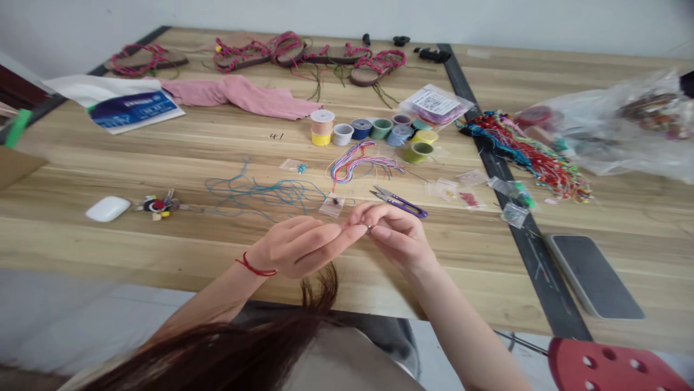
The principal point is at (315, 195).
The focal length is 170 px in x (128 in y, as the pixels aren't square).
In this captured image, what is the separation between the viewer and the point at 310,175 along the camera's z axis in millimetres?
367

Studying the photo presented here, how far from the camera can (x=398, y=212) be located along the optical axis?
18.7cm

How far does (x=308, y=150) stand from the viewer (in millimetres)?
401

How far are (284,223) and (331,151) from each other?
0.302 m

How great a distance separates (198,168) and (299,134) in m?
0.256

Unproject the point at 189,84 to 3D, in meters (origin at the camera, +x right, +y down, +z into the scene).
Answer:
(-0.357, -0.418, 0.477)

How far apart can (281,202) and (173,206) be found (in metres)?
0.210

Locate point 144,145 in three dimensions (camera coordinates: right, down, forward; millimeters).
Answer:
(-413, -164, 407)

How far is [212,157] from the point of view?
0.389m

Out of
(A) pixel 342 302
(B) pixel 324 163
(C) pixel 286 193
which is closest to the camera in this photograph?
(A) pixel 342 302

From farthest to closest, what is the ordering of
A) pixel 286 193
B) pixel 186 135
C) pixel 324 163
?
1. pixel 186 135
2. pixel 324 163
3. pixel 286 193

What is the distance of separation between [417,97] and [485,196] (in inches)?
11.68

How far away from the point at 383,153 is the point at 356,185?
131 millimetres

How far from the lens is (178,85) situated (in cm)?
48.1

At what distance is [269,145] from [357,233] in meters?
0.363

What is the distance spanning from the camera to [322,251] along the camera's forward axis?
12.8 centimetres

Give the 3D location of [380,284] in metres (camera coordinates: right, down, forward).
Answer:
(0.101, 0.182, 0.266)

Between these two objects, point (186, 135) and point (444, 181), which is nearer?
point (444, 181)

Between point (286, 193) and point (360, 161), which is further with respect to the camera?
point (360, 161)

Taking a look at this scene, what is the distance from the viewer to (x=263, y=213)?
32.6cm

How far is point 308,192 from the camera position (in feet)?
1.131

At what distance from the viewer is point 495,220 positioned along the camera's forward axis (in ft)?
1.064

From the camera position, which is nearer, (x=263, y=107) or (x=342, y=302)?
(x=342, y=302)
